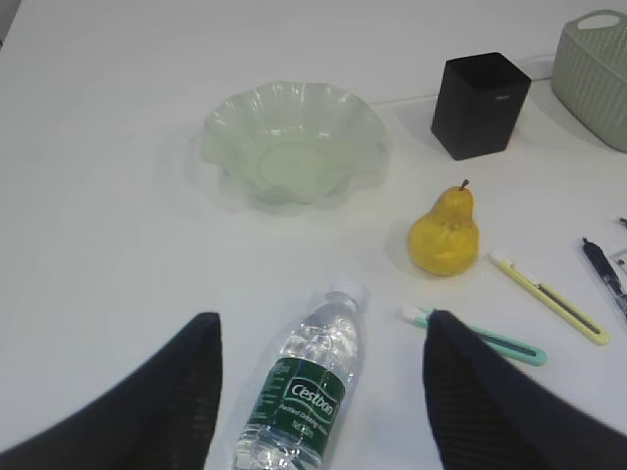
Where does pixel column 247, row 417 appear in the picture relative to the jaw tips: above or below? below
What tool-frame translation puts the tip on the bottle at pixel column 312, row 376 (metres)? 0.006 metres to the left, 0.166 metres down and 0.193 metres forward
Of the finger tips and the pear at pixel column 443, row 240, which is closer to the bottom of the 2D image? the finger tips
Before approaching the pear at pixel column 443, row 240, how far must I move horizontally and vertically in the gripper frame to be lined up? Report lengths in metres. 0.116 metres to the right and 0.109 metres down
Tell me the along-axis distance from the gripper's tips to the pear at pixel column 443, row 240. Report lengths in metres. approximately 0.315 metres
